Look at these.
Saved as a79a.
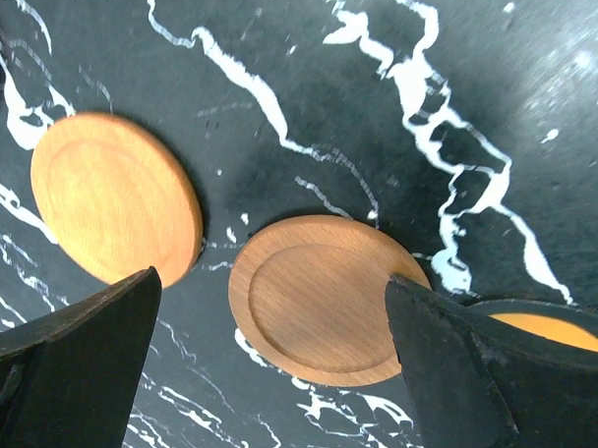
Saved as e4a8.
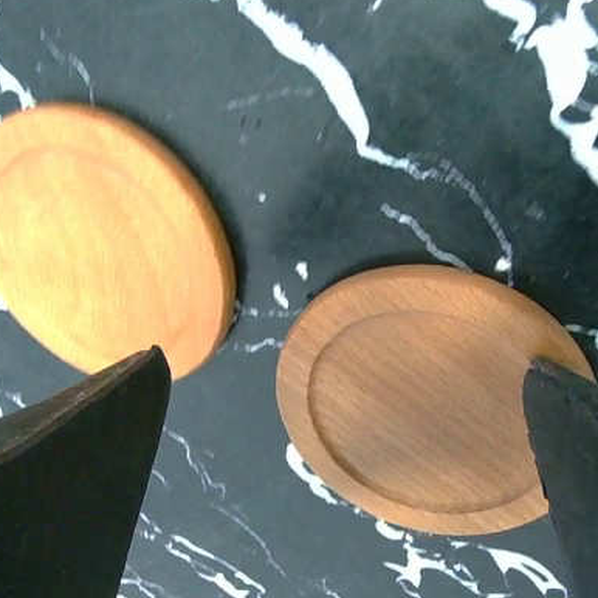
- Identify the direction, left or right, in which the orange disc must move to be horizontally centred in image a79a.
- right
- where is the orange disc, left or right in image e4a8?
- left
